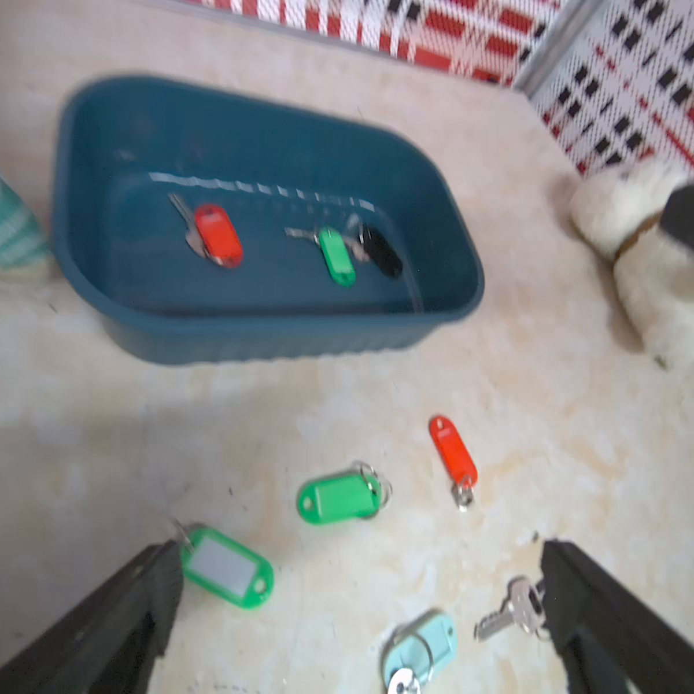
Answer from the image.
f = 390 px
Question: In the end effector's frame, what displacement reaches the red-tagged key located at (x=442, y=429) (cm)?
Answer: 6.0 to the right, 8.9 down and 16.0 forward

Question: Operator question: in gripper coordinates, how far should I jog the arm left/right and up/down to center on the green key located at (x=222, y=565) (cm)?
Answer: 6.6 to the left and 8.9 down

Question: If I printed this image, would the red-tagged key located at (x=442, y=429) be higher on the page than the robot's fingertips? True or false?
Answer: true

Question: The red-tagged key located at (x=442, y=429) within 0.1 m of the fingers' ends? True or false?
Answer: false

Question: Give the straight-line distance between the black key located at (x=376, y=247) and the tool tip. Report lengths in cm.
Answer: 26.7

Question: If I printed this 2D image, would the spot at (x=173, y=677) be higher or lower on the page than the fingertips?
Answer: lower

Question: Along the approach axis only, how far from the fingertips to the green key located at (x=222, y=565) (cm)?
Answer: 6.2

